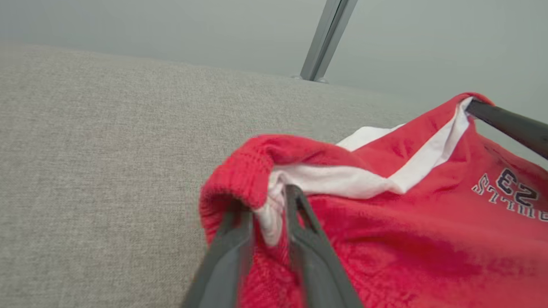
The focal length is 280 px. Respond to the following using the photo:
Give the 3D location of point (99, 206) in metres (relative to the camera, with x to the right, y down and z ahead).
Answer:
(-0.090, 0.027, 0.141)

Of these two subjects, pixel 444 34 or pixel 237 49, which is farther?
pixel 444 34

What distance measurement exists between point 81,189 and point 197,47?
0.483 metres

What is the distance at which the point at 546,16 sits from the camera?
0.686m

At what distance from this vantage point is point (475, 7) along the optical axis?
640 mm

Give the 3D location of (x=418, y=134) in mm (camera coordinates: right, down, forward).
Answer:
(120, -16, 229)

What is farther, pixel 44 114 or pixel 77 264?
pixel 44 114

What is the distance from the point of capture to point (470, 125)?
0.246m

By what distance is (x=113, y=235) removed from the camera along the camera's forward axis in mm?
131

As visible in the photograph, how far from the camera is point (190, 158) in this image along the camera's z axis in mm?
183

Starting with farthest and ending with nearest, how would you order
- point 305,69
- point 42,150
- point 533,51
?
1. point 533,51
2. point 305,69
3. point 42,150

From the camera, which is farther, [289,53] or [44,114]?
[289,53]

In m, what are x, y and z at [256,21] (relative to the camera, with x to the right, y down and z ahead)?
(-0.034, -0.259, 0.559)

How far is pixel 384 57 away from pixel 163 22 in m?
0.500

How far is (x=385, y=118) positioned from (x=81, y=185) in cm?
29.5

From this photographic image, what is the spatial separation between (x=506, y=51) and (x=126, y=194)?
0.964 meters

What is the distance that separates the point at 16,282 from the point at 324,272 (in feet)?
0.413

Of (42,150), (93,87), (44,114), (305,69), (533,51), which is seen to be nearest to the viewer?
(42,150)

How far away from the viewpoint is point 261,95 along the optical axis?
284 millimetres

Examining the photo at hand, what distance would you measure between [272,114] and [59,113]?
0.158 metres

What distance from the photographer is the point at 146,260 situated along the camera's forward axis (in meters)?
0.126

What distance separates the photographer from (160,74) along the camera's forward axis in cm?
26.3

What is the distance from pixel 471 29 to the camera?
676 millimetres
